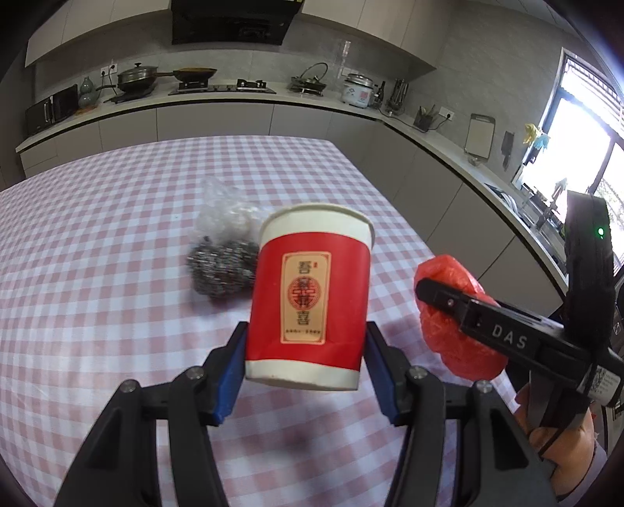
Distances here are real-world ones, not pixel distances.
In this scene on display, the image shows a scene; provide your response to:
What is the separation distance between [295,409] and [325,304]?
0.11 meters

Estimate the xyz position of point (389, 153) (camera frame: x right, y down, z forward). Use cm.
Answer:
(63.8, -83.0, 154.6)

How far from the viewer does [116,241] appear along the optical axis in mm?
215

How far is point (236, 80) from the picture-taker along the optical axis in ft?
4.68

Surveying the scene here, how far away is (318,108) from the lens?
1.38m

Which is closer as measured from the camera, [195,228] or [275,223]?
[275,223]

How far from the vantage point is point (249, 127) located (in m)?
1.34

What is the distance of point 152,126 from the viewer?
42.73 inches

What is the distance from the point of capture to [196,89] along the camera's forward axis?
44.22 inches

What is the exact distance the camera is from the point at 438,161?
3.845ft

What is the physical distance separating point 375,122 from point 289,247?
6.275 feet

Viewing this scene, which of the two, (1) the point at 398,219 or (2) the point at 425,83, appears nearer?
(1) the point at 398,219

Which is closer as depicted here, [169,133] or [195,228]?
[195,228]

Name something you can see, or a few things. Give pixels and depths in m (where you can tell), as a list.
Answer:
- checked table (97, 254)
- crumpled clear plastic bag (224, 208)
- steel wool scourer (222, 268): 0.178 m
- red paper cup (309, 296): 0.097 m

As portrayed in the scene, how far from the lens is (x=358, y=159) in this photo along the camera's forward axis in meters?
1.82

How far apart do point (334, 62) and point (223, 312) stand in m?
2.25

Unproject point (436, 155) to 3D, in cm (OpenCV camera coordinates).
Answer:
(80.8, -66.8, 115.7)

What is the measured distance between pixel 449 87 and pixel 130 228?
7.702ft
